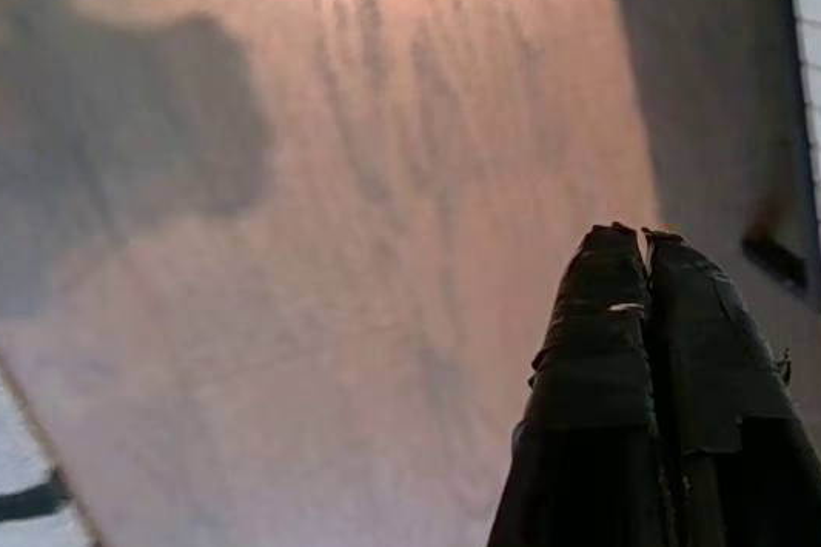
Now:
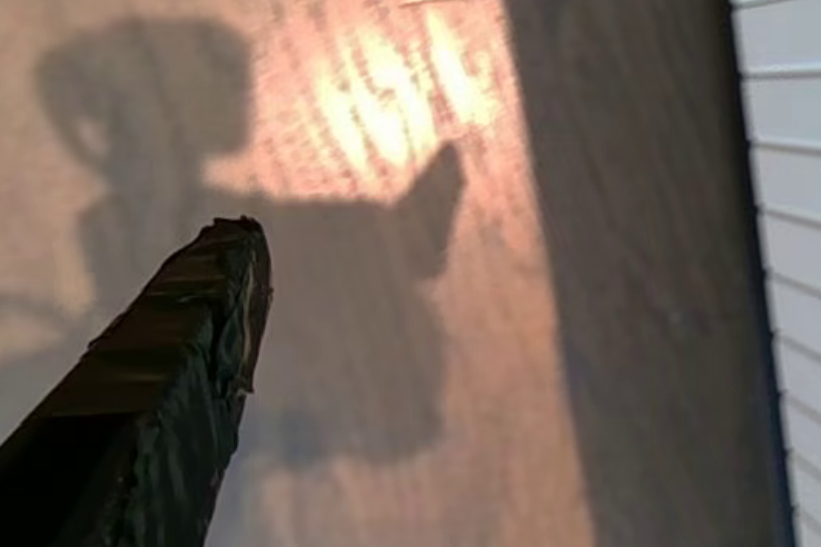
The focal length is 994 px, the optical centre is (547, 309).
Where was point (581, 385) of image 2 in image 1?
[632, 14]
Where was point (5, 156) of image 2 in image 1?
out of view
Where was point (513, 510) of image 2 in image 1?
[585, 117]
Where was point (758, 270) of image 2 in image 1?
out of view
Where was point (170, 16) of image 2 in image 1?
out of view
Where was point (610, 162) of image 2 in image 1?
out of view
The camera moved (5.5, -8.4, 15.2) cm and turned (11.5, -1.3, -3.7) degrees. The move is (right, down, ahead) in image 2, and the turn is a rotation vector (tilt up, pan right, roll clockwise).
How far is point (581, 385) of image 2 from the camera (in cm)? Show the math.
Match in image 1: (632, 14)
Lens distortion: small
Without the rotation = (632, 14) rotated by (-11.5, 1.3, 3.7) degrees = (663, 227)
Disparity in y = 227 - 385 = -158 px
Pixels from centre = 227 - 309 = -82 px
Depth = (focal length * move down - pixels from centre * move ahead) / disparity = (994 * (-8.4) - (-82) * 15.2) / (-158) = (-8349.6 - (-1246.4)) / (-158) = -7103.2 / (-158) = 45.0 cm
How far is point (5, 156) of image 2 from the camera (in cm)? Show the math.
Match in image 1: out of view, so can't triangulate
Depth by eye ~ 37.8 cm
